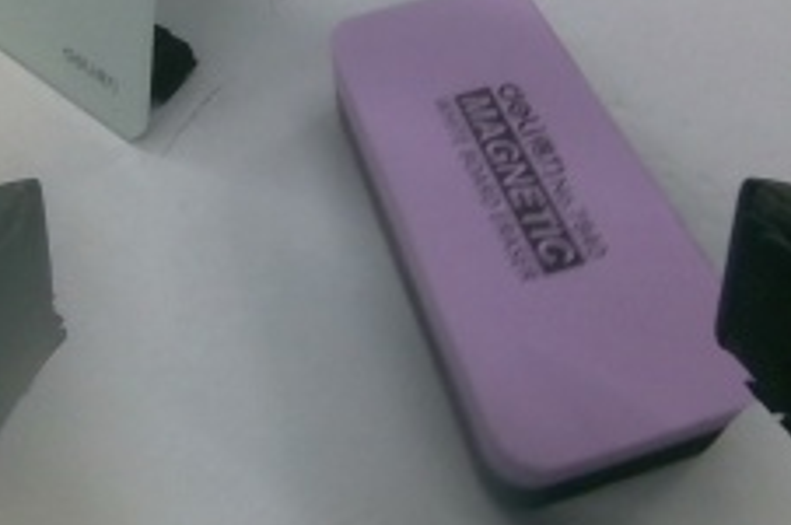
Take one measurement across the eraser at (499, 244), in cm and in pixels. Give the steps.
Real span: about 5.2 cm
Edge pixels: (412, 278), (657, 184)
Apparent span = sqrt((657 - 412)^2 + (278 - 184)^2) = 262 px
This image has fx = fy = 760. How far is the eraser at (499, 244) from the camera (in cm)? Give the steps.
Depth = focal length * real span / apparent span = 760 * 5.2 / 262 = 15.1 cm
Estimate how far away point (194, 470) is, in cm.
15.0
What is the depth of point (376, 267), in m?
0.173
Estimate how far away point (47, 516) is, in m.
0.147
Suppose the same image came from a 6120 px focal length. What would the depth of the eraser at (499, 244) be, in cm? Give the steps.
Depth = focal length * real span / apparent span = 6120 * 5.2 / 262 = 121.5 cm
